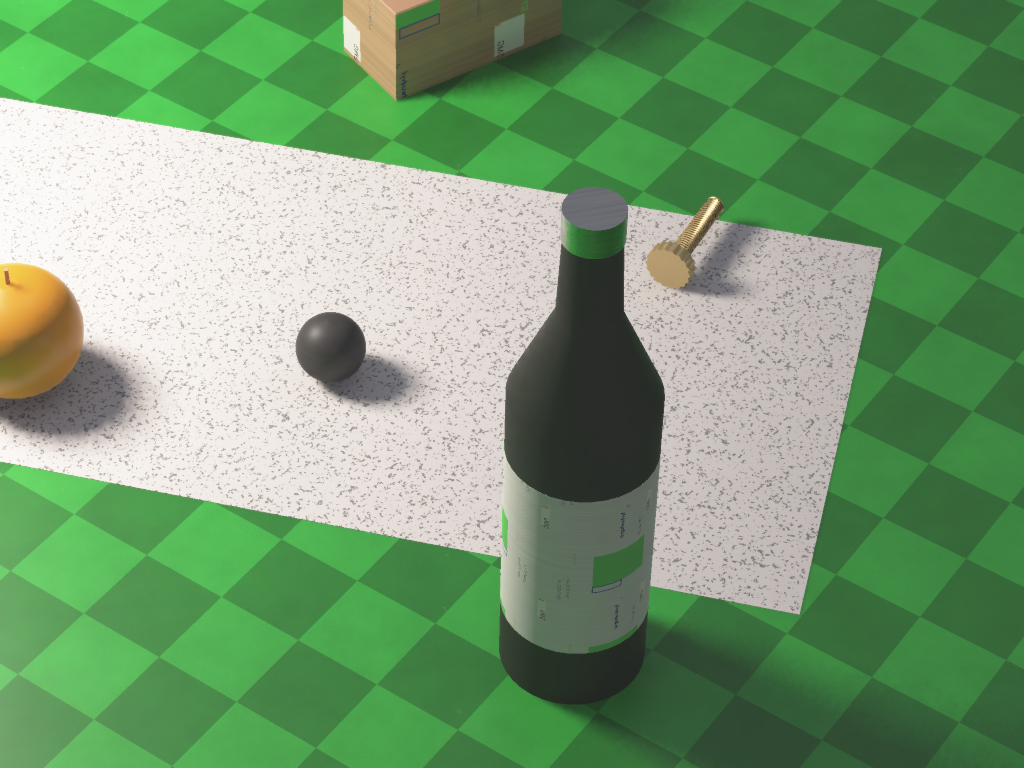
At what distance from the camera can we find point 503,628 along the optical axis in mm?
1472

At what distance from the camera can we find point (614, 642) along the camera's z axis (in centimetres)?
144.7

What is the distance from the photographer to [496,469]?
1592mm

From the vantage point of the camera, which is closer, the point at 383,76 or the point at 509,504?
the point at 509,504

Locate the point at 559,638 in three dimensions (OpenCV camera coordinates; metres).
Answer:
(0.024, 0.127, 1.438)

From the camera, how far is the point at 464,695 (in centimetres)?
147.6

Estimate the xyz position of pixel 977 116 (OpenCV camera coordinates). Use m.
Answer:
(0.295, -0.169, 1.824)

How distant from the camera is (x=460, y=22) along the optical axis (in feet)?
5.95

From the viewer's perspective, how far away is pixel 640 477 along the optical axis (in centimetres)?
137.3

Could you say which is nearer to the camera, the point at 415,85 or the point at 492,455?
the point at 492,455

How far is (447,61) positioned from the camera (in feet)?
6.00

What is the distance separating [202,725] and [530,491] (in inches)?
8.69

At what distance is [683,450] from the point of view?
160.5cm

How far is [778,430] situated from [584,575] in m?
0.25

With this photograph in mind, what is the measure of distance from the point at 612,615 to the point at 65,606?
0.30 m

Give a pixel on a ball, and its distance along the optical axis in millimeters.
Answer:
[330, 347], 1610 millimeters

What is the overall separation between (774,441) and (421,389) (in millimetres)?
202

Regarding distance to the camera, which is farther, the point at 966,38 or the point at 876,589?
the point at 966,38
